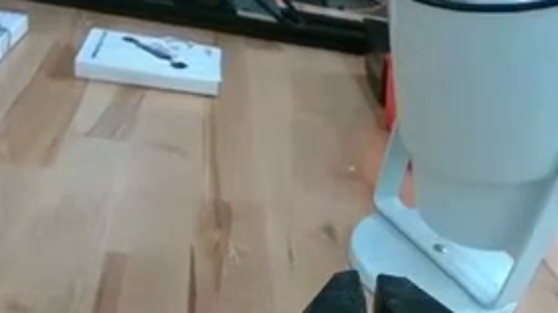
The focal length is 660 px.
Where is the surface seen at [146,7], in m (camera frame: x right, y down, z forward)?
(-0.138, -0.156, 0.710)

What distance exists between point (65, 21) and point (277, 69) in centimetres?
21.2

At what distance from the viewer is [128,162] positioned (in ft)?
1.44

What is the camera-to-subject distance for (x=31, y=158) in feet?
1.38

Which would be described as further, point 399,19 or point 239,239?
point 239,239

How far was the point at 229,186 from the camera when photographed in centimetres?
43.6

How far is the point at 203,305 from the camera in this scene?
0.33 m

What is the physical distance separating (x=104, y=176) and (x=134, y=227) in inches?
2.28

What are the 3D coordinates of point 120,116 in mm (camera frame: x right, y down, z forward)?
(-117, -29, 498)

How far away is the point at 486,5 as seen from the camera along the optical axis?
0.26 m

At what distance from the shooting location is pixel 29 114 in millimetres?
474

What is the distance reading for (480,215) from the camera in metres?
0.34

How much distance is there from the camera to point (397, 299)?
0.09 metres

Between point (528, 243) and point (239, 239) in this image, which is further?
point (239, 239)

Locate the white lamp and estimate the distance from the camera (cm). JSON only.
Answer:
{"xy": [496, 91], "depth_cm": 27.5}

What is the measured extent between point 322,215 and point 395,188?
0.165 feet

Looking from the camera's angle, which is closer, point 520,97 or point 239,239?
point 520,97

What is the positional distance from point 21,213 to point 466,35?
252 millimetres
